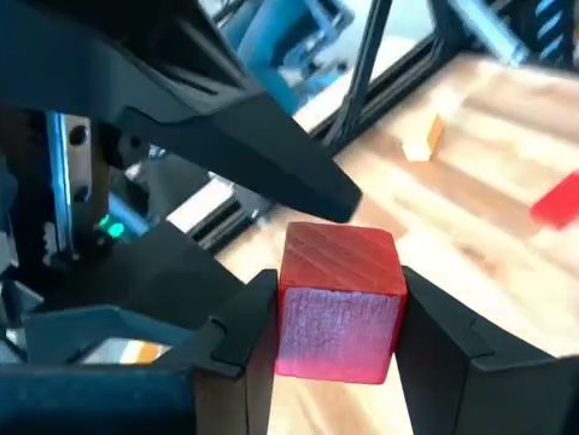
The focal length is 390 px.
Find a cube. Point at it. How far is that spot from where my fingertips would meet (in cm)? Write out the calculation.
Where the fingertips would meet: pixel (334, 289), depth ~ 11.0 cm
Cube: pixel (341, 291), depth ~ 8.7 cm
Forward = object depth - fingertip depth = 8.7 - 11.0 = -2.3 cm
Right of the fingertips ~ 0.0 cm
Down from the fingertips ~ -0.3 cm
Straight-line distance = sqrt(forward**2 + right**2 + down**2) = sqrt((-2.3)**2 + 0.0**2 + (-0.3)**2) = 2.3 cm
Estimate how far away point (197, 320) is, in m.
0.118
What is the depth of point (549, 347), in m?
0.313
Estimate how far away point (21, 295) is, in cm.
13.6
